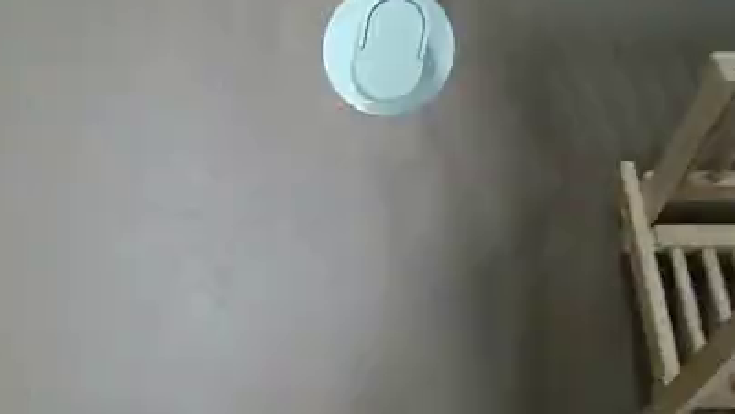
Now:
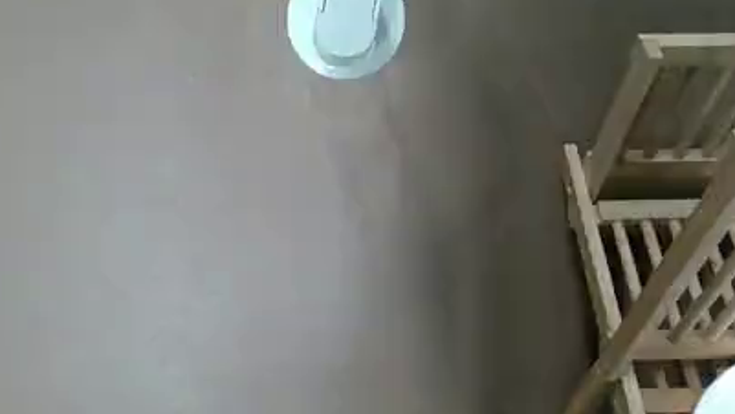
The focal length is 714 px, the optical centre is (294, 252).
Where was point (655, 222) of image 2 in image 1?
[718, 250]
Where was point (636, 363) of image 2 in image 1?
[695, 411]
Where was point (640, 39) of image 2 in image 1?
[714, 59]
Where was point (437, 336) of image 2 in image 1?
[476, 359]
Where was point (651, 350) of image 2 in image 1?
[711, 398]
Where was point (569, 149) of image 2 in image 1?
[625, 169]
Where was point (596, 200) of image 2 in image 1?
[654, 224]
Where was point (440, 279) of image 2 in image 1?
[482, 301]
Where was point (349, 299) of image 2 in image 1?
[384, 319]
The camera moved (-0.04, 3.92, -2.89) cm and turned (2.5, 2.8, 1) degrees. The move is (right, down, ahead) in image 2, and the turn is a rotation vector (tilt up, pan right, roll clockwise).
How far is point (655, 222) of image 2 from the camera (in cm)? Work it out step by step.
In image 1: (718, 250)
Lens distortion: small
Corrected for the turn = (718, 250) rotated by (-2.5, -2.8, -1) degrees = (673, 274)
Shift in y = 274 - 222 = 52 px
Pixels from centre = 274 - 252 = 22 px
Depth = (focal length × move down - pixels from centre × move ahead) / shift = (714 × 3.92 - 22 × (-2.89)) / 52 = (2798.88 - (-63.58)) / 52 = 2862.46 / 52 = 55.0 cm
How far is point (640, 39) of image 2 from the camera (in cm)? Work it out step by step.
In image 1: (714, 59)
Lens distortion: small
Corrected for the turn = (714, 59) rotated by (-2.5, -2.8, -1) degrees = (661, 90)
Shift in y = 90 - 39 = 51 px
Pixels from centre = 90 - 252 = -162 px
Depth = (focal length × move down - pixels from centre × move ahead) / shift = (714 × 3.92 - (-162) × (-2.89)) / 51 = (2798.88 - 468.18) / 51 = 2330.7 / 51 = 45.7 cm
